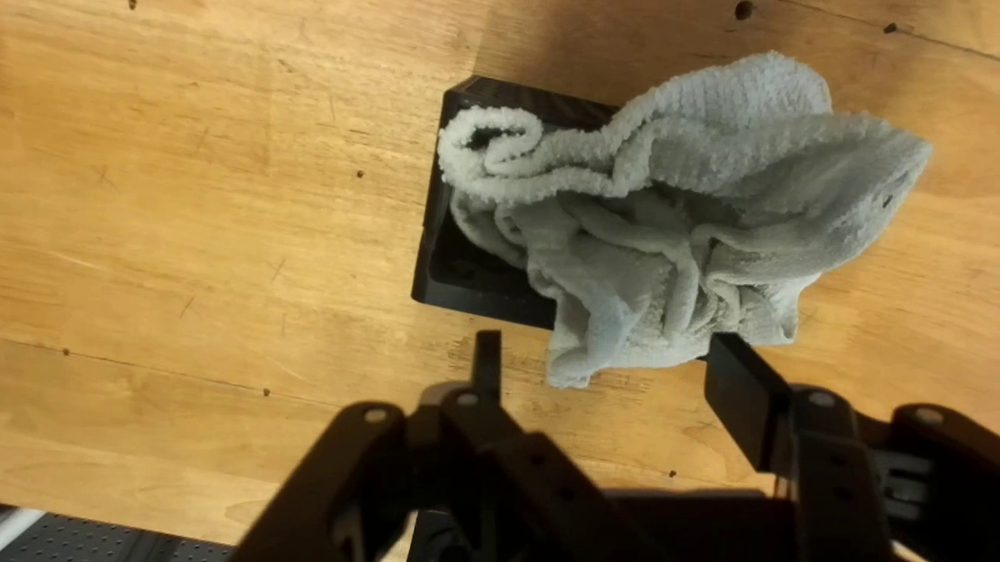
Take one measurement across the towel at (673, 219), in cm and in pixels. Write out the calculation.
Physical size ≈ 13.9 cm
Edges: (494, 253), (919, 174)
Apparent size = √((919 - 494)² + (253 - 174)²) = 432 px
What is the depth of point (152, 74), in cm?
31.6
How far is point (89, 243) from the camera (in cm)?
35.6
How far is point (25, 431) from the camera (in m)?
0.413
